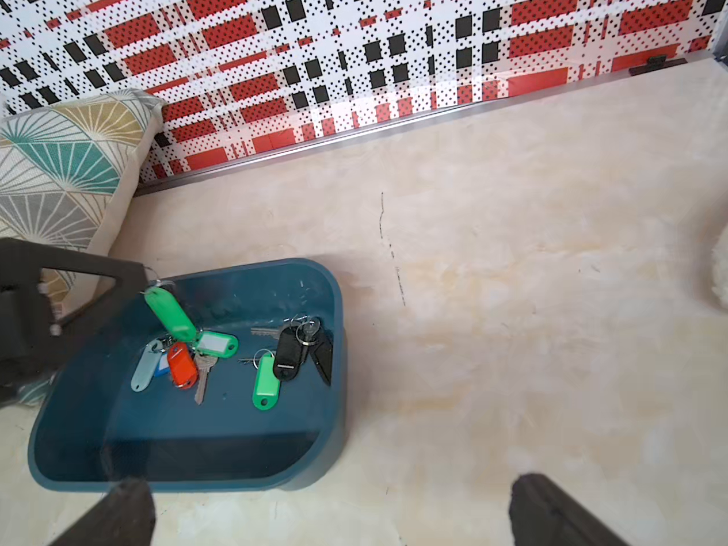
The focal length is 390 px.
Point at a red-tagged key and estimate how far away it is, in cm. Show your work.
Location: (183, 369)
Edges: (176, 343), (188, 388)
Size in pixels = √((188 - 176)² + (388 - 343)²) = 47 px
Actual size ≈ 4.6 cm
Distance = focal length · actual size / size in pixels = 390 · 4.6 / 47 = 38.2 cm
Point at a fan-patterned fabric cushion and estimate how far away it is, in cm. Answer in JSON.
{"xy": [53, 187], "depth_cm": 41.9}
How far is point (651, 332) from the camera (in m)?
0.28
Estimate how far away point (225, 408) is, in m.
0.34
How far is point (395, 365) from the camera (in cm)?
31.7
